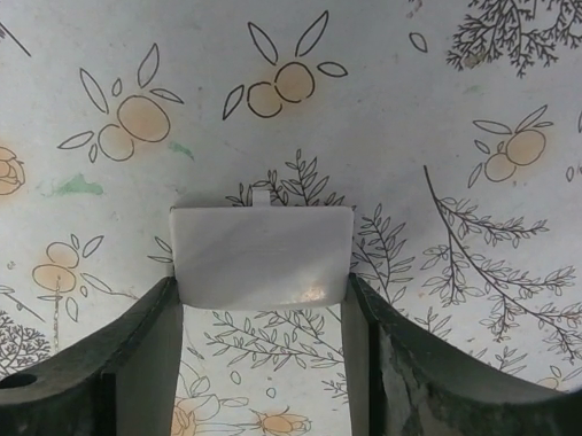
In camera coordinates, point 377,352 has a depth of 9.4cm.
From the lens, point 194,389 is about 17.8cm away.
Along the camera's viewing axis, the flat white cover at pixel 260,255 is 13.6cm out.
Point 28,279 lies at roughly 14.4cm from the camera.
